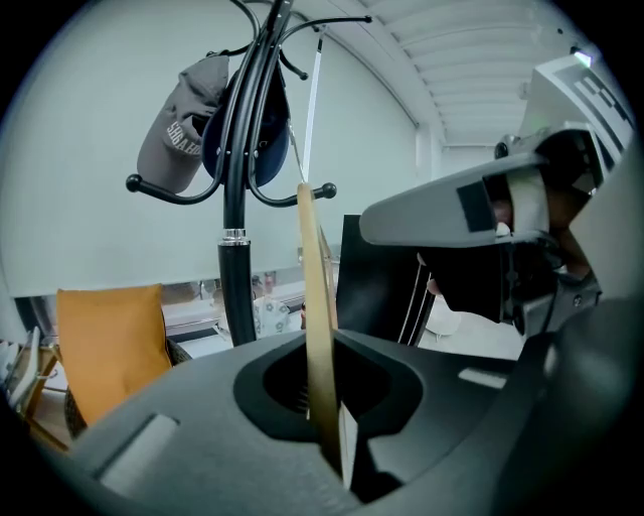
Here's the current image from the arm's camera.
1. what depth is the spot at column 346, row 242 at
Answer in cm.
69.0 cm
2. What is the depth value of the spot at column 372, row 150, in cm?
105.8 cm
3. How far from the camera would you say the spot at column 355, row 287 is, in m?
0.674 m
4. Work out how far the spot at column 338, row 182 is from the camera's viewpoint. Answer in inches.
35.4 in
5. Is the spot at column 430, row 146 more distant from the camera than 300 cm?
nope
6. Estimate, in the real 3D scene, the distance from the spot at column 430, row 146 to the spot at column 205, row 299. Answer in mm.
2953 mm
